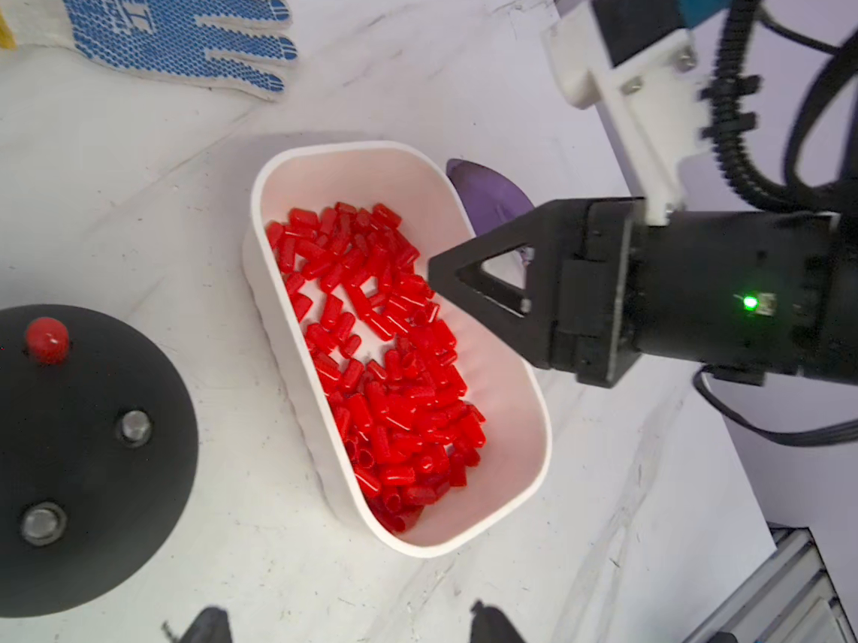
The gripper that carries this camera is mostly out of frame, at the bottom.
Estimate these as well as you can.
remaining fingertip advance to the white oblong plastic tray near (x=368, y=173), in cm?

32.5 centimetres.

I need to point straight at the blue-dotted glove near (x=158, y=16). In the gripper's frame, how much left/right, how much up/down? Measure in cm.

Left by 14.7 centimetres; up by 12.5 centimetres.

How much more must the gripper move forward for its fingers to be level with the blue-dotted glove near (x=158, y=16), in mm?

371 millimetres.

